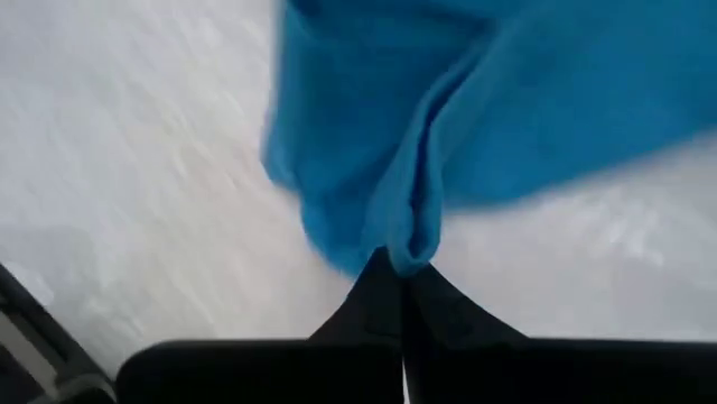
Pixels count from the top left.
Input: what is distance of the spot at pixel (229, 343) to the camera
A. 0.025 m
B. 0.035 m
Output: B. 0.035 m
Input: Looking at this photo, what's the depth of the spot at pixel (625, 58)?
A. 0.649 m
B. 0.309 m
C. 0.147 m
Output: C. 0.147 m
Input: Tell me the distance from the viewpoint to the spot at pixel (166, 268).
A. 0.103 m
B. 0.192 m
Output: B. 0.192 m
